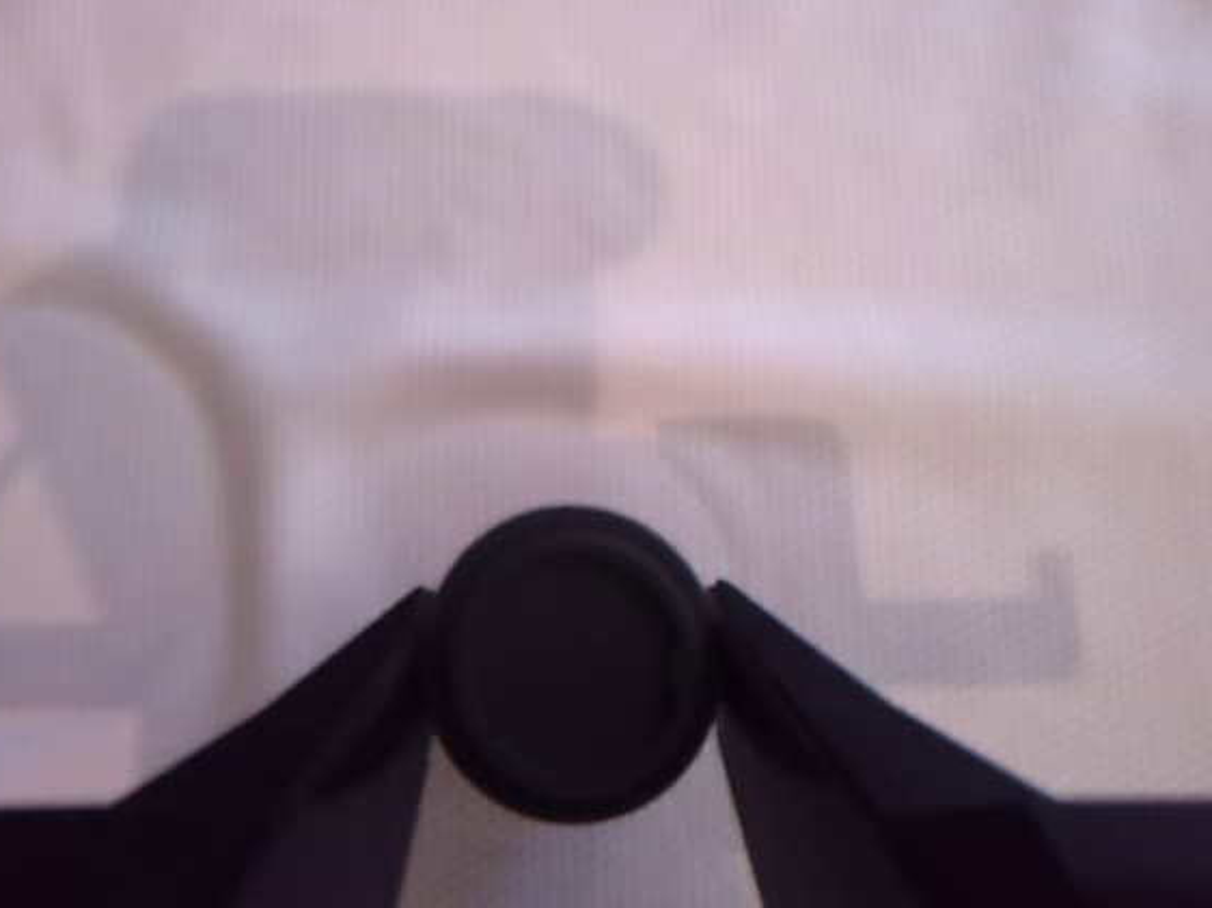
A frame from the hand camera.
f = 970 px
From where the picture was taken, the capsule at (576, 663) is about 0.109 m away.
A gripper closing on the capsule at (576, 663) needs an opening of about 0.032 m.
